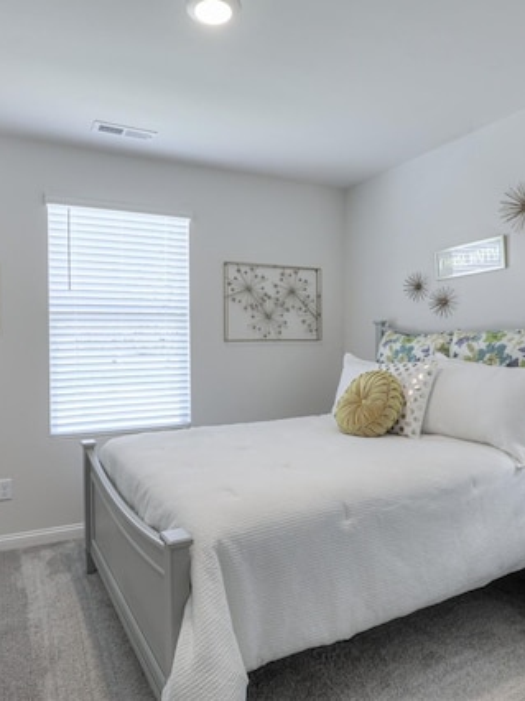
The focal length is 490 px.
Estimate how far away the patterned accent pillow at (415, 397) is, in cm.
243.2
